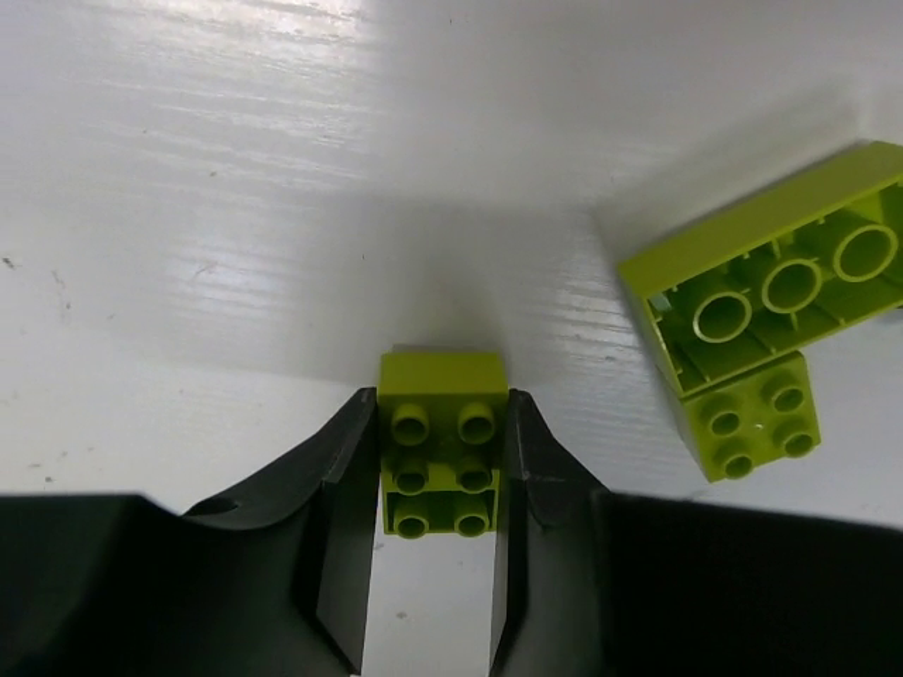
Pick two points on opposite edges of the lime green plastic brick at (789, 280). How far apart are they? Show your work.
Actual size ≈ 3.7 cm
Endpoints: (753, 196), (815, 339)
Size in pixels = √((815 − 753)² + (339 − 196)²) = 156 px
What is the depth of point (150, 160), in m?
0.126
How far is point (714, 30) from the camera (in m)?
0.117
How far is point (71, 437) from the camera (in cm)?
16.4
